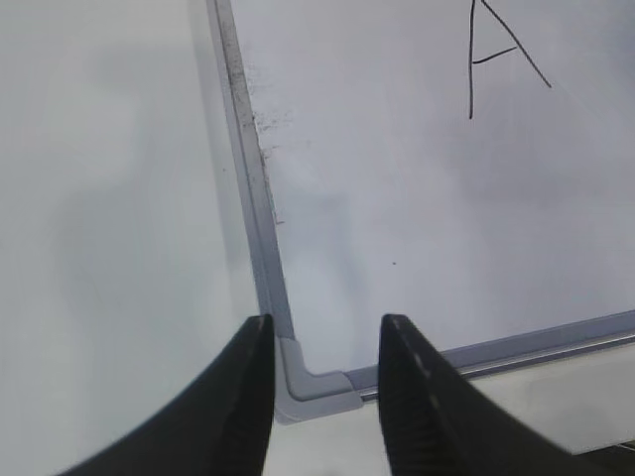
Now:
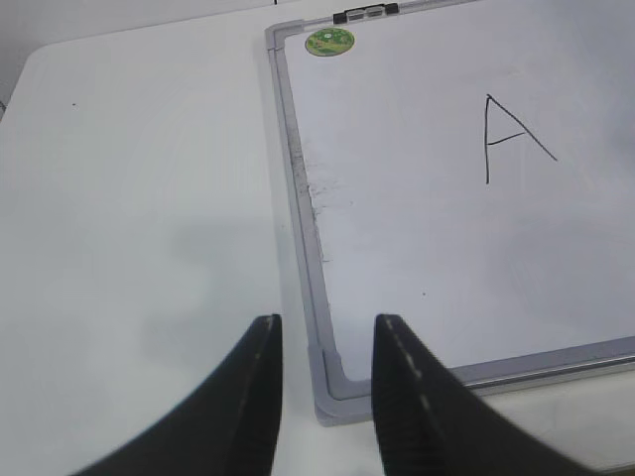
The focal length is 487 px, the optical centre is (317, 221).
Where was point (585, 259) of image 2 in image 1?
[574, 219]
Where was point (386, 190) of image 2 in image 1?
[350, 126]
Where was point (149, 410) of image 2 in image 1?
[75, 417]
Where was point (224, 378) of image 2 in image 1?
on the gripper
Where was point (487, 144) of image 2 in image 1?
[472, 63]
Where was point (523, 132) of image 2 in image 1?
[514, 46]
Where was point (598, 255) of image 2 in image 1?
[588, 214]
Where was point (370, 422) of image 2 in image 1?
[335, 420]
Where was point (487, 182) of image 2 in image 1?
[470, 117]
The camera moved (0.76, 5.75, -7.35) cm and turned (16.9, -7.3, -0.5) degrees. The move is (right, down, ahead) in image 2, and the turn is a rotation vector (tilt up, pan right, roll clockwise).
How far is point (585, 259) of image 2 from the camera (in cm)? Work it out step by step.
In image 1: (574, 219)
Lens distortion: small
With the camera's turn undone = (574, 219) rotated by (-16.9, 7.3, 0.5) degrees = (674, 376)
Disparity in y = 376 - 259 = 117 px
Pixels from centre = 376 - 221 = 155 px
Depth = (focal length * move down - pixels from centre * move ahead) / disparity = (487 * 5.75 - 155 * (-7.35)) / 117 = (2800.25 - (-1139.25)) / 117 = 3939.5 / 117 = 33.7 cm
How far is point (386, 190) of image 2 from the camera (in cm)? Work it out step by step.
In image 1: (350, 126)
Lens distortion: small
With the camera's turn undone = (350, 126) rotated by (-16.9, 7.3, 0.5) degrees = (413, 271)
Disparity in y = 271 - 190 = 81 px
Pixels from centre = 271 - 221 = 50 px
Depth = (focal length * move down - pixels from centre * move ahead) / disparity = (487 * 5.75 - 50 * (-7.35)) / 81 = (2800.25 - (-367.5)) / 81 = 3167.75 / 81 = 39.1 cm
